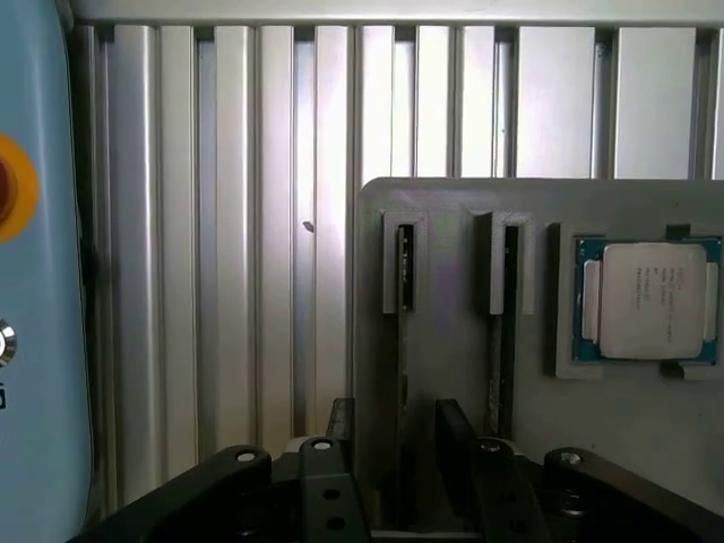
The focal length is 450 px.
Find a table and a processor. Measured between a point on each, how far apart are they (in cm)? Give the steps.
Table: pixel (248, 170), depth: about 17.9 cm
Processor: pixel (652, 301), depth: about 15.9 cm
Gap in the image plane: about 15.9 cm
Depth gap = 17.9 - 15.9 = 2.0 cm
Total distance = sqrt(gap in the image plane^2 + depth gap^2) = sqrt(15.9^2 + 2.0^2) = 16.0 cm
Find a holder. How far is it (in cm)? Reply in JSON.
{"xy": [453, 216], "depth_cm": 17.2}
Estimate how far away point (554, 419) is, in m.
0.174
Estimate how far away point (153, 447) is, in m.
0.183
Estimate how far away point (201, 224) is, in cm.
18.1
